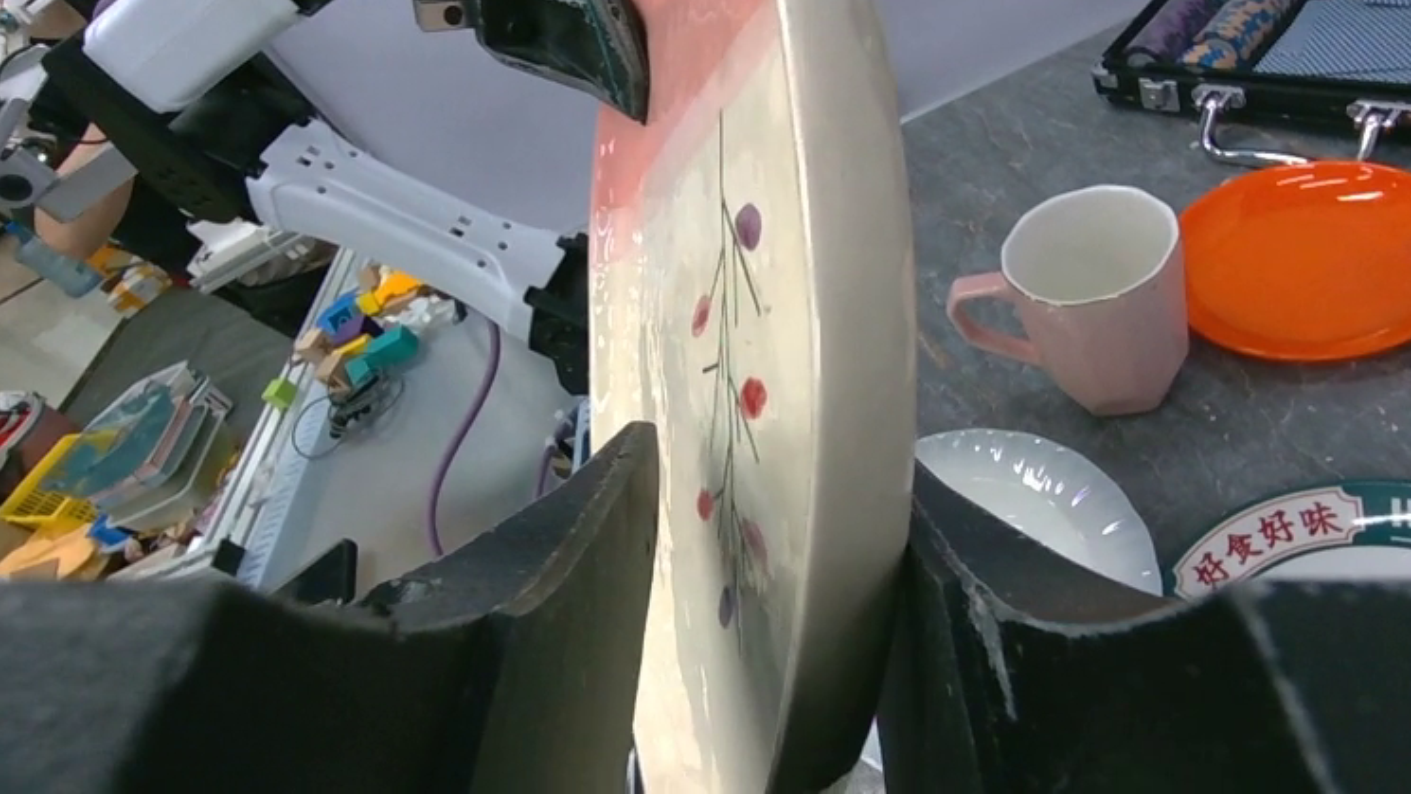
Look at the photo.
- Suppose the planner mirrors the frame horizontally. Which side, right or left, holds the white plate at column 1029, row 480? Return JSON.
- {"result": "left"}
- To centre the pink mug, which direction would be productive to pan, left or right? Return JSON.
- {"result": "right"}
